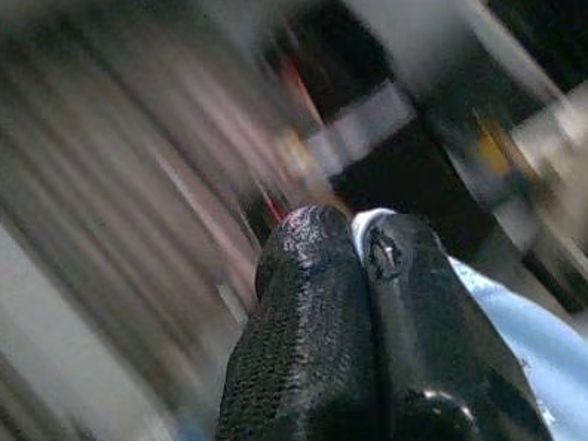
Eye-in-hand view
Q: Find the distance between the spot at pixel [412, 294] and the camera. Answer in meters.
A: 0.070 m.
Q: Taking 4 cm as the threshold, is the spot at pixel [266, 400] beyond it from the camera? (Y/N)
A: Y.
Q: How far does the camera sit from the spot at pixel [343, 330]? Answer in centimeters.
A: 6.6 cm.
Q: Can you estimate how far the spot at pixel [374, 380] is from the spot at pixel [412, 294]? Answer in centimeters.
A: 1.2 cm or so.
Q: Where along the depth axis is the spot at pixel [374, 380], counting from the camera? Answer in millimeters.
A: 63 mm or so.
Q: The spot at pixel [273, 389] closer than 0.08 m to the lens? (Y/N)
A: Y.
